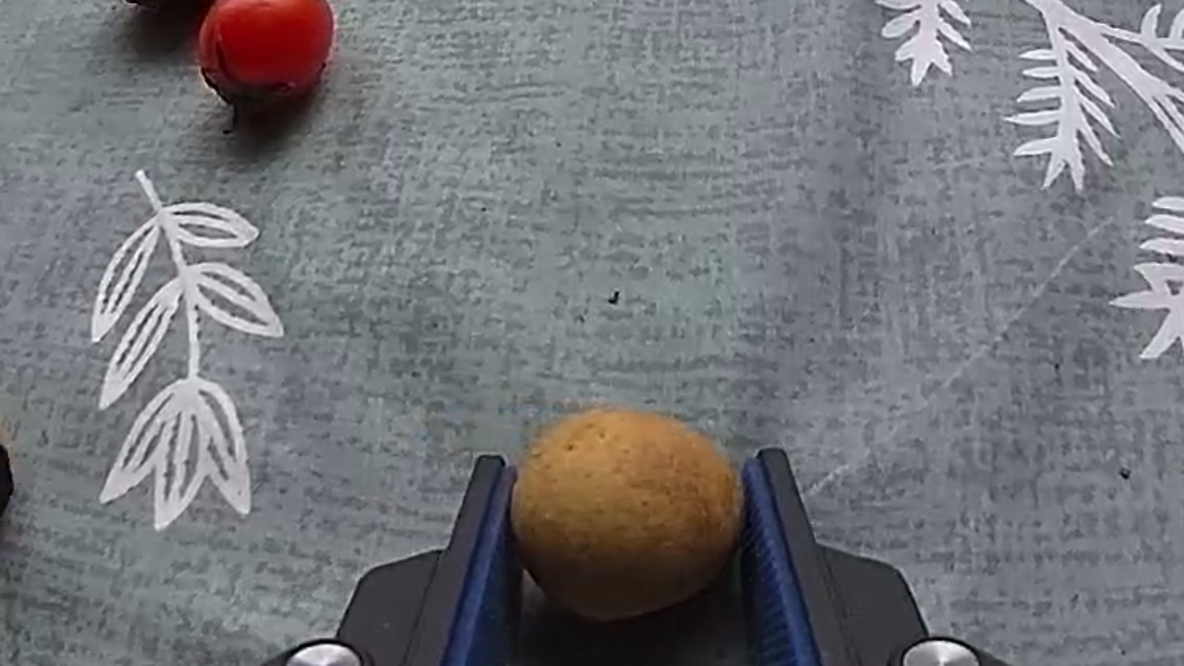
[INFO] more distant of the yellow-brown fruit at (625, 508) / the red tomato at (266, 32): The red tomato.
